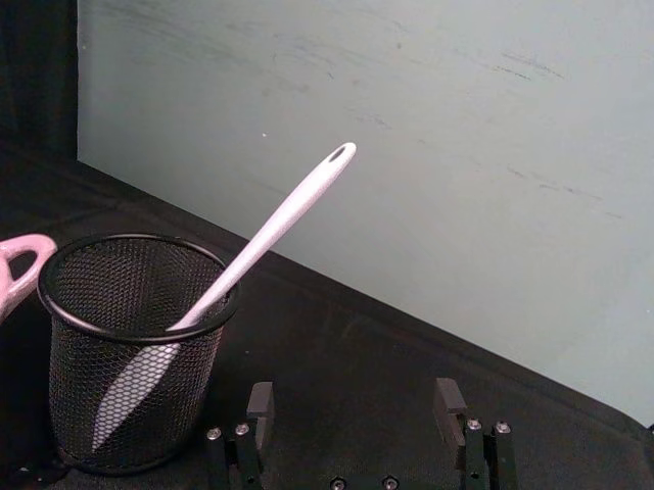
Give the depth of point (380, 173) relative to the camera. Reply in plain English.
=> It's roughly 69.5 cm from the lens.
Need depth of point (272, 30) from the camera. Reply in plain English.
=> 66.4 cm from the camera.
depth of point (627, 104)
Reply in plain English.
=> Roughly 55.7 cm from the viewpoint.
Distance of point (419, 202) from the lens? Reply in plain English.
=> 69.3 cm.
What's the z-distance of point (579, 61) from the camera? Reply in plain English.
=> I'd say 55.6 cm.
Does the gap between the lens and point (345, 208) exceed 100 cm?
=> No.
